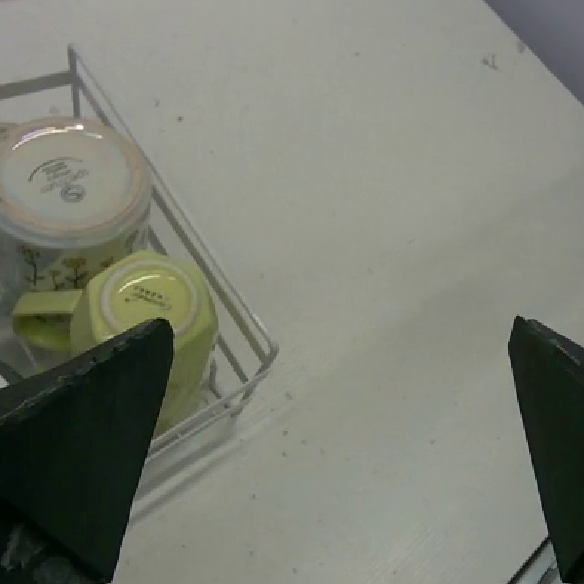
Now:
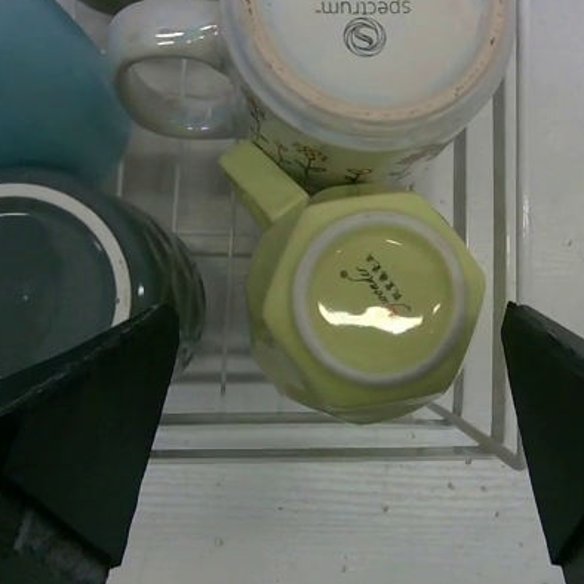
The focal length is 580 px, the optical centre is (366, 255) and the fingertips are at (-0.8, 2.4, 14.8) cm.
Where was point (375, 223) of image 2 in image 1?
[130, 269]
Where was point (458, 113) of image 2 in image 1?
[140, 204]
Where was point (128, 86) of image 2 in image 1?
out of view
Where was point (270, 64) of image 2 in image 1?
[32, 222]
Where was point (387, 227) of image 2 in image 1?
[137, 268]
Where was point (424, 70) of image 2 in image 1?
[112, 194]
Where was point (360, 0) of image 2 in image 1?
[61, 179]
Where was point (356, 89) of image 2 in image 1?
[83, 216]
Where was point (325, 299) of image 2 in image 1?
[124, 315]
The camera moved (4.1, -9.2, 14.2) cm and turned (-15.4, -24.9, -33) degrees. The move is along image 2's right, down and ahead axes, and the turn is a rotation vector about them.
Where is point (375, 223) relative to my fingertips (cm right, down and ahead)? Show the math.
Same point in image 1: (130, 269)
Lens distortion: small
With the camera's turn undone = (130, 269) rotated by (15.4, 24.9, 33) degrees = (451, 61)
Shift in y = 61 − 223 = -162 px
Pixels from centre = 61 − 255 = -194 px
Depth = (focal length × move down − pixels from centre × move ahead) ÷ shift = (580 × (-9.2) − (-194) × 14.2) ÷ (-162) = (-5336 − (-2754.8)) ÷ (-162) = -2581.2 ÷ (-162) = 15.9 cm
Right of the camera = (x − centre x) × depth ÷ focal length = (375 − 366) × 15.9 ÷ 580 = 0.2 cm
Down from the camera = (y − centre y) × depth ÷ focal length = (223 − 255) × 15.9 ÷ 580 = -0.9 cm
Offset = (right, down, depth) − fingertips = (0.2, -0.9, 15.9) − (-0.8, 2.4, 14.8) = (1.0, -3.3, 1.1) cm
Between the fingers? no
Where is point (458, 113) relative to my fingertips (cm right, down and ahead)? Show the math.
Same point in image 1: (140, 204)
Lens distortion: small
With the camera's turn undone = (140, 204) rotated by (15.4, 24.9, 33) degrees = (494, 4)
Shift in y = 4 − 113 = -109 px
Pixels from centre = 4 − 255 = -251 px
Depth = (focal length × move down − pixels from centre × move ahead) ÷ shift = (580 × (-9.2) − (-251) × 14.2) ÷ (-109) = (-5336 − (-3564.2)) ÷ (-109) = -1771.8 ÷ (-109) = 16.3 cm
Right of the camera = (x − centre x) × depth ÷ focal length = (458 − 366) × 16.3 ÷ 580 = 2.6 cm
Down from the camera = (y − centre y) × depth ÷ focal length = (113 − 255) × 16.3 ÷ 580 = -4.0 cm
Offset = (right, down, depth) − fingertips = (2.6, -4.0, 16.3) − (-0.8, 2.4, 14.8) = (3.4, -6.4, 1.5) cm
Between the fingers? no
